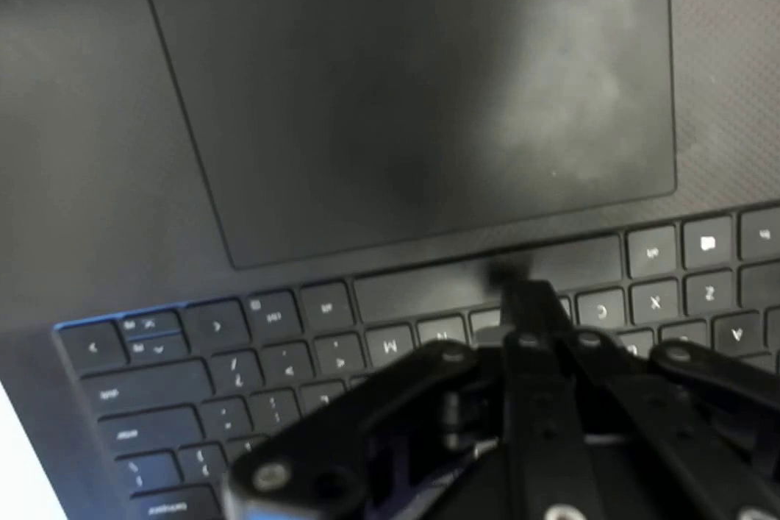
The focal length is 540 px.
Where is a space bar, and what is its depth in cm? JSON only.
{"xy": [444, 287], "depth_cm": 18.1}
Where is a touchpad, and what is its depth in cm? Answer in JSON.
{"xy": [405, 116], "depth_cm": 16.3}
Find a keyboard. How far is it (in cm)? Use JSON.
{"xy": [751, 282], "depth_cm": 18.3}
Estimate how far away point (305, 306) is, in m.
0.18
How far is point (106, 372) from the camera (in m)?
0.19
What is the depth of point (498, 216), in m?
0.17
